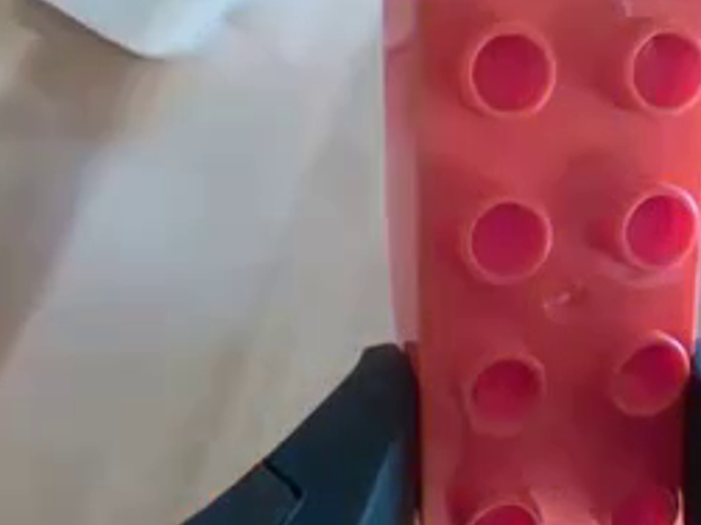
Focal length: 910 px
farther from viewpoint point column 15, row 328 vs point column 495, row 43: Point column 15, row 328
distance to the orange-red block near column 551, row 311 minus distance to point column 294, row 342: -24.7 centimeters
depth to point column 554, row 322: 9.2 centimeters
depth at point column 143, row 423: 30.7 centimeters
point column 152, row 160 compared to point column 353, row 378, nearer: Point column 353, row 378
